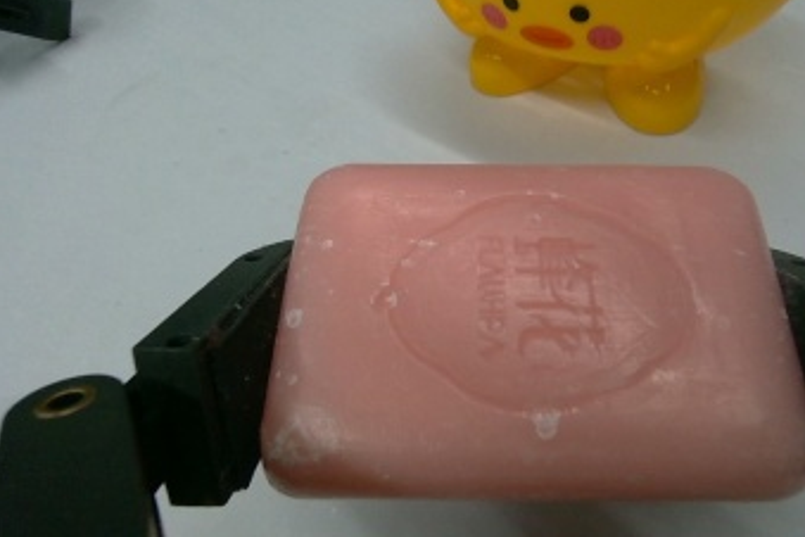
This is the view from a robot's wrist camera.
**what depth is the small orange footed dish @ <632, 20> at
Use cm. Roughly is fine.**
14 cm

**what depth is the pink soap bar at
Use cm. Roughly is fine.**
7 cm

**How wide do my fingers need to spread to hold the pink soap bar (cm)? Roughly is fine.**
5 cm

